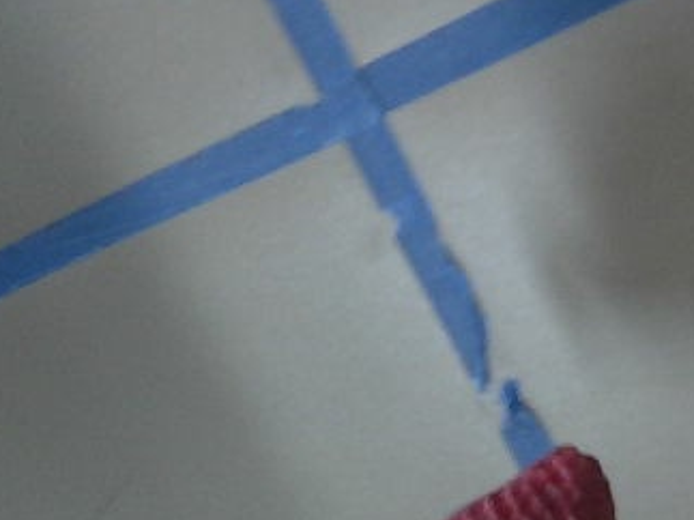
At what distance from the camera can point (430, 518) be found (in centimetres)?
21.9

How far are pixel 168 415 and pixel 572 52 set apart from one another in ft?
0.409

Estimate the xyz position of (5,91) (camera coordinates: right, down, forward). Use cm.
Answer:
(-7.1, -3.5, 21.5)

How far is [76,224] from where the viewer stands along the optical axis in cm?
22.2

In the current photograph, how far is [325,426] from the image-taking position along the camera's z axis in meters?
0.219

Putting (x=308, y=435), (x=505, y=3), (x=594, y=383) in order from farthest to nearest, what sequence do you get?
(x=308, y=435) > (x=594, y=383) > (x=505, y=3)

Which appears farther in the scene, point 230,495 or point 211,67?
point 230,495

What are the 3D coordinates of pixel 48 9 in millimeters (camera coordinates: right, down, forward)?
(-59, -50, 204)

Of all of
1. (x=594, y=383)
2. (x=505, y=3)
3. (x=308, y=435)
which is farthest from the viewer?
(x=308, y=435)

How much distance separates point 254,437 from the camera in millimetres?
227

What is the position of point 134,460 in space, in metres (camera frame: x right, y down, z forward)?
(-0.050, 0.048, 0.243)

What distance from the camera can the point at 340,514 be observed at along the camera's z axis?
22.7cm

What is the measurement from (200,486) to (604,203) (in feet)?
0.391

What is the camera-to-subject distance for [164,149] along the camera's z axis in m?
0.207

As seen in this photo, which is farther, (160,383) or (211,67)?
(160,383)

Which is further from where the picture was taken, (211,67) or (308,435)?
(308,435)

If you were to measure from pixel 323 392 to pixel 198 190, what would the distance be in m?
0.050

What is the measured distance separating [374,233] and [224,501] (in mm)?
82

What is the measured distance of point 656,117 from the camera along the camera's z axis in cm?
16.9

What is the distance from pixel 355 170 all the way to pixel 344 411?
0.055 m

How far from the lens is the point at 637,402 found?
19.1 centimetres

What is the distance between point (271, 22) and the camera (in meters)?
0.188
